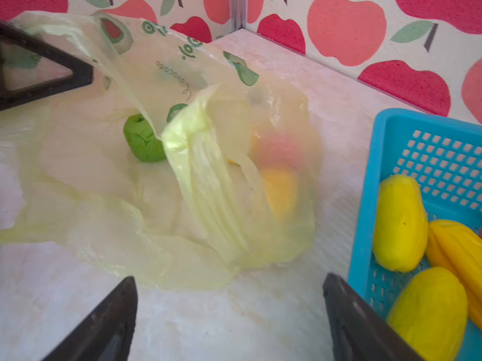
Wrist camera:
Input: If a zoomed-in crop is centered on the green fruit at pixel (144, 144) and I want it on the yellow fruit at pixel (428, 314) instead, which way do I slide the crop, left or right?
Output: right
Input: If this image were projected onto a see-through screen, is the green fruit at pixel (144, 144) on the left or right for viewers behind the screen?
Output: right
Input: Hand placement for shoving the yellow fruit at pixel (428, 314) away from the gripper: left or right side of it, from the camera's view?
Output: left
